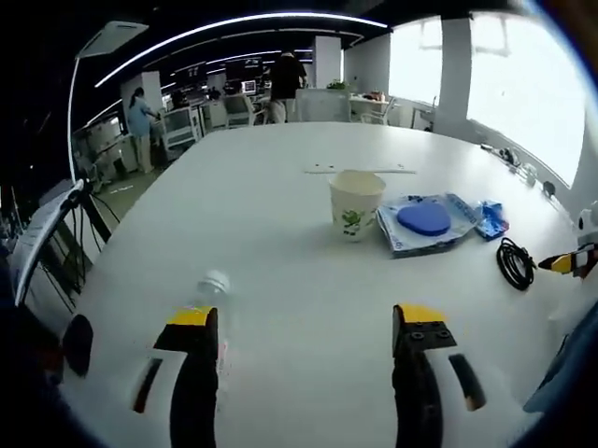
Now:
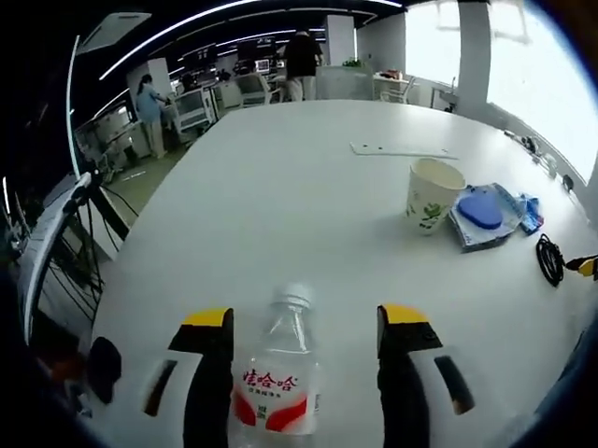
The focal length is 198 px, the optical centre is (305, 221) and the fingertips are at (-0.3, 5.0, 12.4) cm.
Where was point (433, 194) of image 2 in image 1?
[348, 202]
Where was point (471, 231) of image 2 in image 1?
[405, 237]
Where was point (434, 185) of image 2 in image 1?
[347, 193]
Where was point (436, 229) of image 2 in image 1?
[364, 236]
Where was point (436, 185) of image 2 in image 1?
[350, 193]
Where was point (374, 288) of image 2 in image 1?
[299, 292]
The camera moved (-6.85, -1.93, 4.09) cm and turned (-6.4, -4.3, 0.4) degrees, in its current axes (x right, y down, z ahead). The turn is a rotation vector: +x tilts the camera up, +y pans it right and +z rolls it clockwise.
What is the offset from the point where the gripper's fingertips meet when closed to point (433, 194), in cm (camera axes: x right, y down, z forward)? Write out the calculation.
Same point in image 1: (348, 202)
Lens distortion: too large to triangulate
Estimated depth ≈ 17.4 cm
Right of the camera ≈ 13.3 cm
Down from the camera ≈ -2.8 cm
Offset = (right, down, depth) − fingertips = (13.3, -2.8, 17.4) − (-0.3, 5.0, 12.4) = (13.6, -7.8, 5.0) cm
Is that point where the fingertips would close? no
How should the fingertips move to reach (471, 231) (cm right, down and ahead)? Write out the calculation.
Same point in image 1: (405, 237)
Lens distortion: too large to triangulate
Estimated depth ≈ 20.6 cm
Right of the camera ≈ 23.4 cm
Down from the camera ≈ 1.3 cm
Offset = (right, down, depth) − fingertips = (23.4, 1.3, 20.6) − (-0.3, 5.0, 12.4) = (23.7, -3.7, 8.2) cm
Is that point where the fingertips would close? no
